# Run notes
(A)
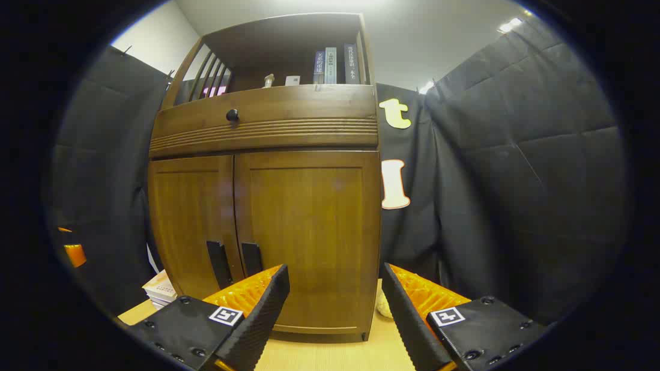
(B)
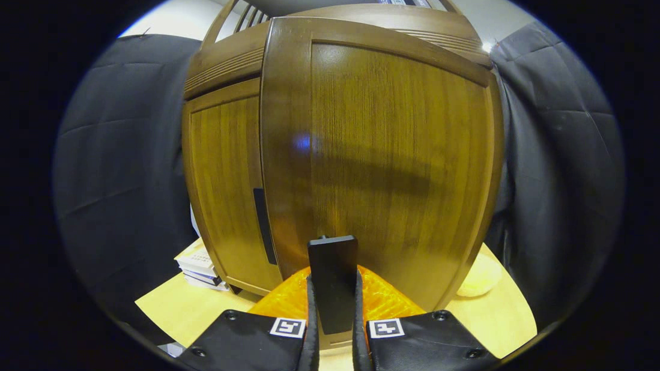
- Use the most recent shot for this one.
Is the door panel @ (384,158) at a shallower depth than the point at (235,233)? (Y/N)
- Y
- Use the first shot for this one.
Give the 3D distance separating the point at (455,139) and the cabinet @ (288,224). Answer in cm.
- 94.3 cm
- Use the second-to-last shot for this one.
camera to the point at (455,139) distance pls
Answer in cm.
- 82.1 cm
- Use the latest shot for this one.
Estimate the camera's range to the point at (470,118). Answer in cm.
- 9.9 cm
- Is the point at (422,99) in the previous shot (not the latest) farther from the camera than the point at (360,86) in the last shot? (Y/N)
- Y
